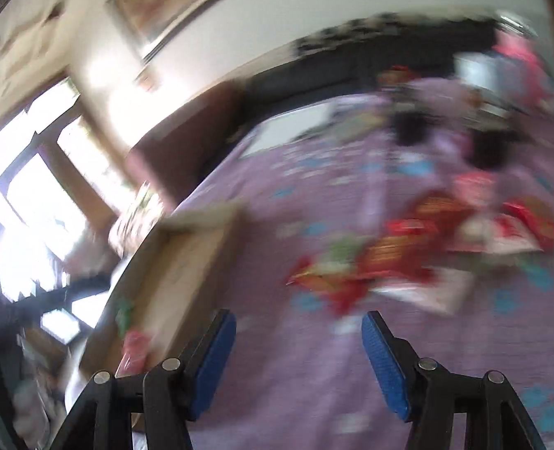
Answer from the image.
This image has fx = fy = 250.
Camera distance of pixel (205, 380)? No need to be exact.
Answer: 7 centimetres
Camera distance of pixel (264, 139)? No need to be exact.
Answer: 58 centimetres
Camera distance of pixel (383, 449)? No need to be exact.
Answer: 10 centimetres
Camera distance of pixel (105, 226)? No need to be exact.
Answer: 268 centimetres
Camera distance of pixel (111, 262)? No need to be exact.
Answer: 270 centimetres
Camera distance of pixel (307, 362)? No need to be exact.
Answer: 17 centimetres
